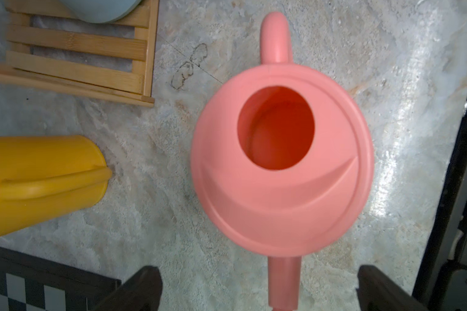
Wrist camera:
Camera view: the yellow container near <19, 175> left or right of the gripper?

Left

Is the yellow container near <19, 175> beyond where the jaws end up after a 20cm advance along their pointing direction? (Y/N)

N

